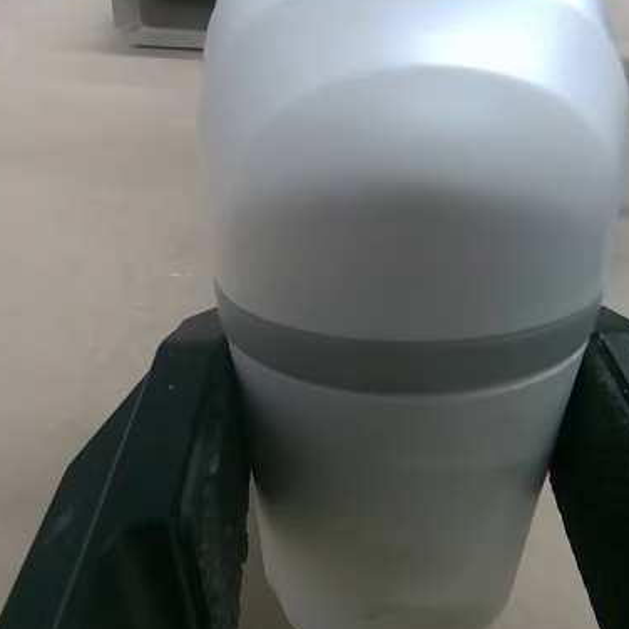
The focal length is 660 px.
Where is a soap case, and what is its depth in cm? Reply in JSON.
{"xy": [407, 310], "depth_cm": 6.1}
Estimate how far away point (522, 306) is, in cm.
6.3
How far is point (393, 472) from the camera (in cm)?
7.1
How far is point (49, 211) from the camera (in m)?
0.21
